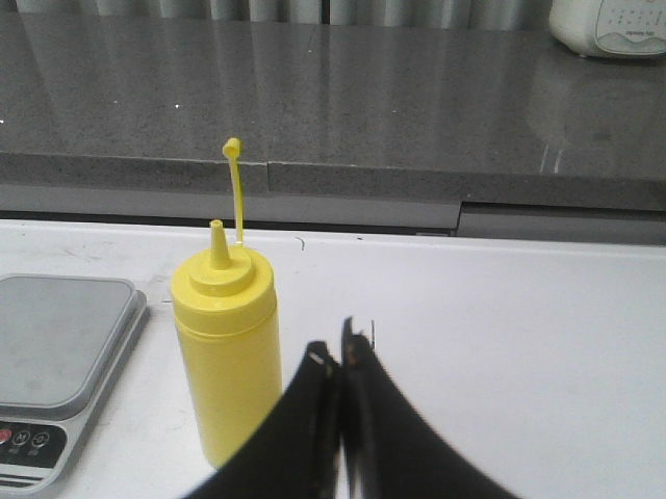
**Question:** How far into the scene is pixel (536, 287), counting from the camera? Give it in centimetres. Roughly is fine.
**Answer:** 55

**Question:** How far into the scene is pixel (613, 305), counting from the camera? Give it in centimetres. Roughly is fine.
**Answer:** 53

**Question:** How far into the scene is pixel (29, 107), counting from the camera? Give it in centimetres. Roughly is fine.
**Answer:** 67

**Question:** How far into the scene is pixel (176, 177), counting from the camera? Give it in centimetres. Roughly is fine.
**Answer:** 58

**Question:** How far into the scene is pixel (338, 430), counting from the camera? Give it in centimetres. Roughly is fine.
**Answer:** 10

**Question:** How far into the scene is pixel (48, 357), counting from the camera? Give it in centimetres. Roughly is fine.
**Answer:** 41

